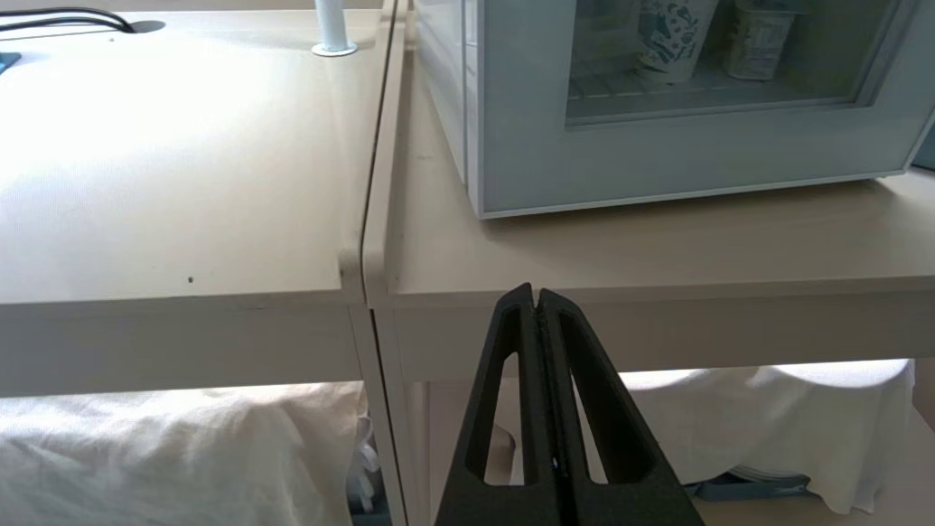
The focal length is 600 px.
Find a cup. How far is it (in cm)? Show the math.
Position in the image: (667, 37)
Endpoints: (640, 42), (704, 42)
Span in the image = 704 − 640 = 64 px
Actual span ≈ 5.4 cm
Depth = focal length × actual span / span in the image = 600 × 5.4 / 64 = 50.6 cm
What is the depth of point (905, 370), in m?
0.695
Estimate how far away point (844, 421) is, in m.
0.690
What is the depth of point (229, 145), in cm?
54.7
